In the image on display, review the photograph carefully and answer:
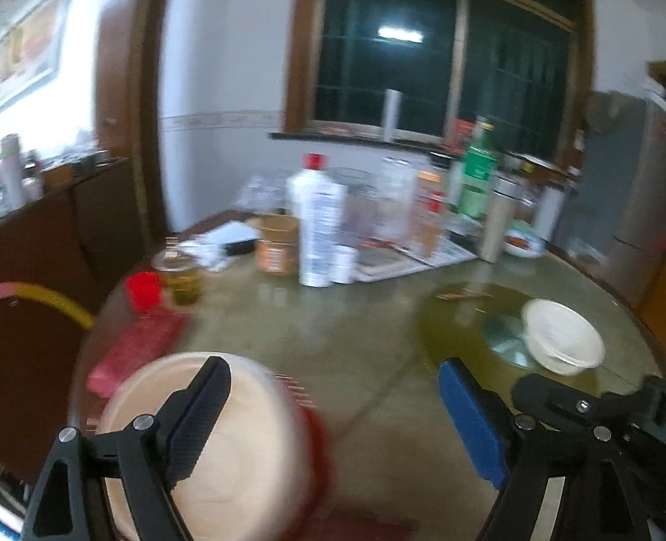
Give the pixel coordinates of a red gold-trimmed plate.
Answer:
(315, 441)

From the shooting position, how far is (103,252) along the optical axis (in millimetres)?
1039

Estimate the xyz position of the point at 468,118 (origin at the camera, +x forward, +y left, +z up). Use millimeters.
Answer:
(1500, -803, 909)

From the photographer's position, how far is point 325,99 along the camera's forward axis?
155.6 centimetres

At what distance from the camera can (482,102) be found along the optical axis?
146.3 centimetres

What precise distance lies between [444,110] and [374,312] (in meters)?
1.584

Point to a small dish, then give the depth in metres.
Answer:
[523,240], 0.701 metres

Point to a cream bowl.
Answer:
[249, 461]

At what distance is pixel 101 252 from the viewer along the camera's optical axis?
1025 mm

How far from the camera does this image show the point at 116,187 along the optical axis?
107.6 cm

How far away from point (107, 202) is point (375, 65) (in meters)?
1.582

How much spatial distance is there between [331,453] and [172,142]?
1.880m

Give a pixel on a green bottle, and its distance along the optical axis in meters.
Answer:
(477, 177), 0.845 meters

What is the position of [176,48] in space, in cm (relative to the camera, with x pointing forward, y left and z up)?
(122.5, 91.0, 130.2)

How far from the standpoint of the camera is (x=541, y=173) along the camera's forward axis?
3.968ft

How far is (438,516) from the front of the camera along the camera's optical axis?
197mm

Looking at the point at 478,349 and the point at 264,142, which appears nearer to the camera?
the point at 478,349

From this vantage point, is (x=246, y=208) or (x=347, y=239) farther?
(x=246, y=208)

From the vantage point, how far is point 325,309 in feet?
1.478

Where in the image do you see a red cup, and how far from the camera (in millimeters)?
[144,289], 404 millimeters

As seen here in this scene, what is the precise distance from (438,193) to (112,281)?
1.349 m
